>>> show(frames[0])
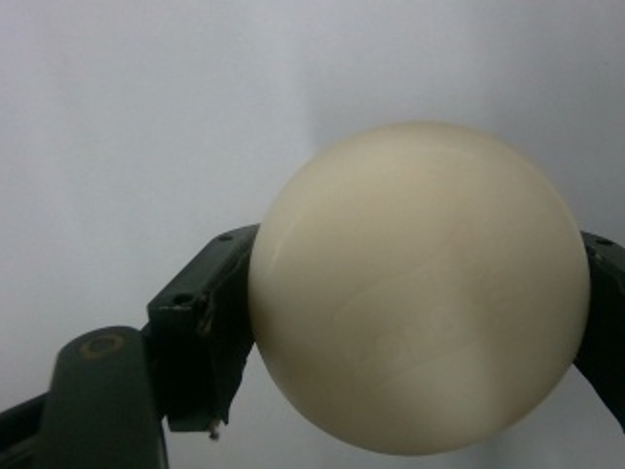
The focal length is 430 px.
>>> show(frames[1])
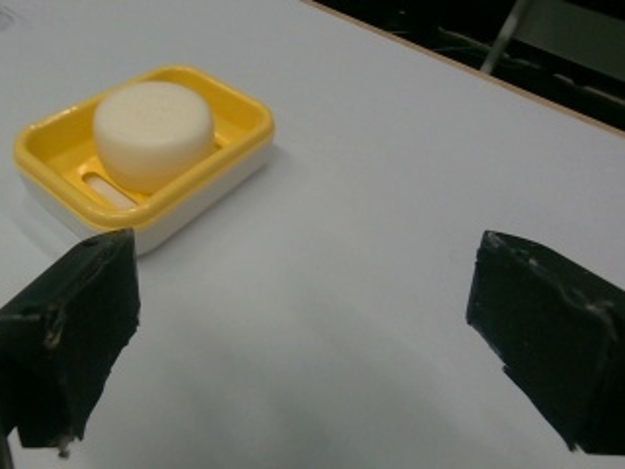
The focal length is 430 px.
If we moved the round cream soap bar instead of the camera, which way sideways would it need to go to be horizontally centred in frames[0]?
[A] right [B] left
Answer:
B
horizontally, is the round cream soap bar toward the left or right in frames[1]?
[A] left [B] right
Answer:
A
